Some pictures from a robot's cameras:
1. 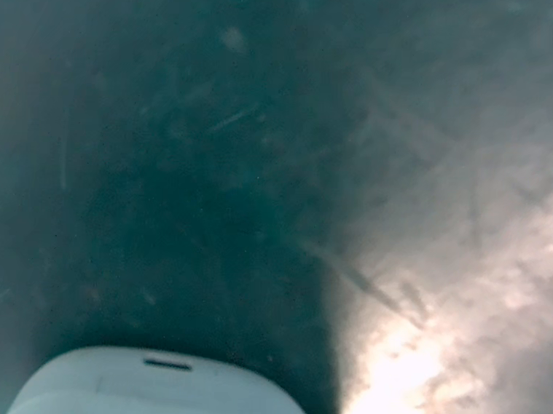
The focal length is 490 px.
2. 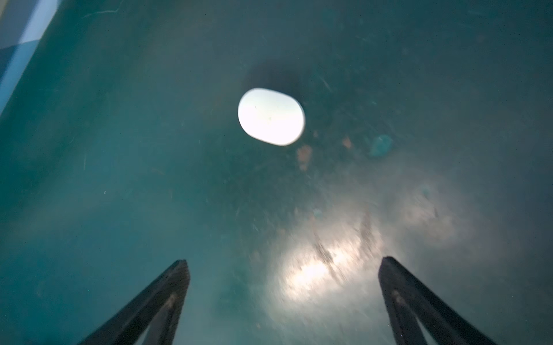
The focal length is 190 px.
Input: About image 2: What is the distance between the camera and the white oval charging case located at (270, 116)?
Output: About 163mm
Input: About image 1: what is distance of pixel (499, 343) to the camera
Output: About 94mm
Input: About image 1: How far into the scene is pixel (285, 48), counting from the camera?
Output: About 73mm
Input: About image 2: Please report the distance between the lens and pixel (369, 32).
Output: About 158mm
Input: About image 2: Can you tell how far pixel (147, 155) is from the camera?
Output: About 235mm
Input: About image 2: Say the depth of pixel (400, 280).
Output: About 79mm
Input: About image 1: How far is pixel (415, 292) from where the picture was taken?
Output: About 89mm
